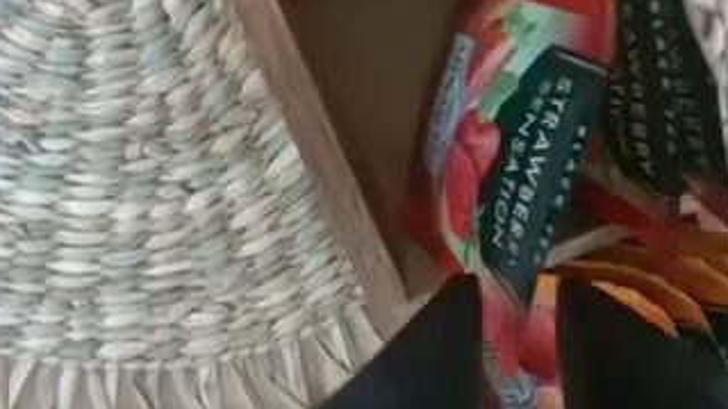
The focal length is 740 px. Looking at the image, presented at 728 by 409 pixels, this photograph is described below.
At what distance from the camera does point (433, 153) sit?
0.542 ft

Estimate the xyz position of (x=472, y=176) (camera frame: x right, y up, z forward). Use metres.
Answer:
(0.021, 0.006, 0.142)

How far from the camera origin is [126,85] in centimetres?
19.4

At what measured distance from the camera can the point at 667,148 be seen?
116 mm

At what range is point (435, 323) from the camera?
0.286 feet

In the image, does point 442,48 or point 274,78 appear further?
point 442,48

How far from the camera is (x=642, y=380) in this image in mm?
70

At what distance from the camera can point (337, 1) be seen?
0.591ft

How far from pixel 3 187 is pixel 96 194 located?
0.95 inches

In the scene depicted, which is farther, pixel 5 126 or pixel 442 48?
pixel 5 126

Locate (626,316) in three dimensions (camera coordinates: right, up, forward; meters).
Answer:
(0.032, -0.014, 0.087)

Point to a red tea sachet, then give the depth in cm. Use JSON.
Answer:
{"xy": [503, 192], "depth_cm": 12.9}

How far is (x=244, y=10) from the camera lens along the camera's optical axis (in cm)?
13.9

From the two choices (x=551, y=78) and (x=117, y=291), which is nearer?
(x=551, y=78)

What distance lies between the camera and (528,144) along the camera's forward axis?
12.4 cm

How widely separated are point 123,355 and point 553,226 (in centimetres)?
14.6

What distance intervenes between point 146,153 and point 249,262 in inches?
1.56

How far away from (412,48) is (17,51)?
0.323 ft
